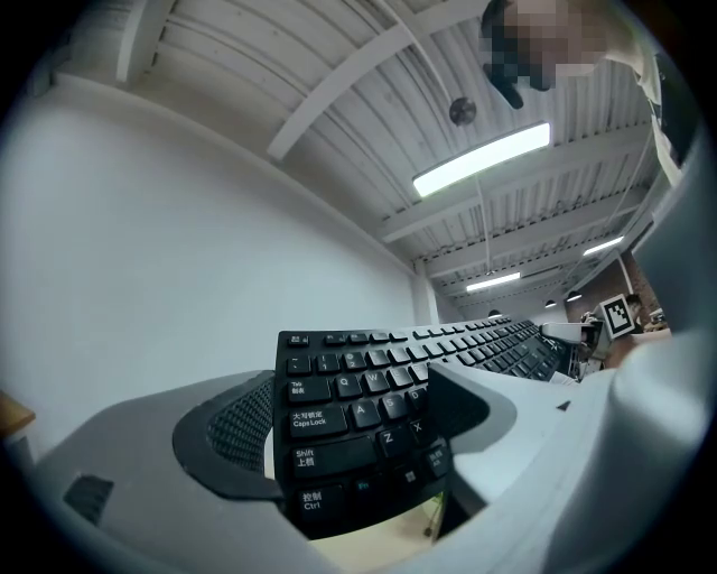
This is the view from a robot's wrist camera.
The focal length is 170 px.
* **lens-to-spot at (352,308) distance:** 1.78 m
* **spatial distance the spot at (348,260) to the spot at (469,239):** 2.61 m
* **distance from camera to the spot at (308,281):** 1.43 m
